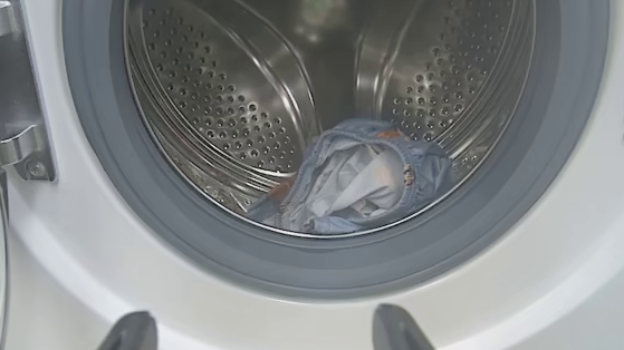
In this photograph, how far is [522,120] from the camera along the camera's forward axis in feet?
1.196

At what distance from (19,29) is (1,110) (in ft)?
0.158

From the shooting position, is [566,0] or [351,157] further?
[351,157]

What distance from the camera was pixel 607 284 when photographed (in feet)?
1.225

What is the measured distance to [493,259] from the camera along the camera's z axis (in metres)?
0.387

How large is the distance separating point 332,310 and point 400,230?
0.080 m

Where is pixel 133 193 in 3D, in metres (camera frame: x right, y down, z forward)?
(-0.121, 0.013, 0.362)

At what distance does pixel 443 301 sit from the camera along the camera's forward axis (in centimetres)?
40.3

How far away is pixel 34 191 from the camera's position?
35.8cm

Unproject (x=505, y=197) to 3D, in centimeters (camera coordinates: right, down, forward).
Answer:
(12.7, 1.6, 36.6)

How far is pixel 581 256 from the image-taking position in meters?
0.381

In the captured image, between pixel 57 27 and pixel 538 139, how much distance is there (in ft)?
0.975

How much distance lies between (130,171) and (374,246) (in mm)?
186

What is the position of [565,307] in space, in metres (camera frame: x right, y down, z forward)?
(0.178, 0.094, 0.385)

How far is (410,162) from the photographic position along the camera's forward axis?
0.445 metres

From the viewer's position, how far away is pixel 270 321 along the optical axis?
41.0cm

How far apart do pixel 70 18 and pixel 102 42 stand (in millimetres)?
21

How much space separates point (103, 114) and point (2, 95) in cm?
5.7

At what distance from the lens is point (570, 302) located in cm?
38.3
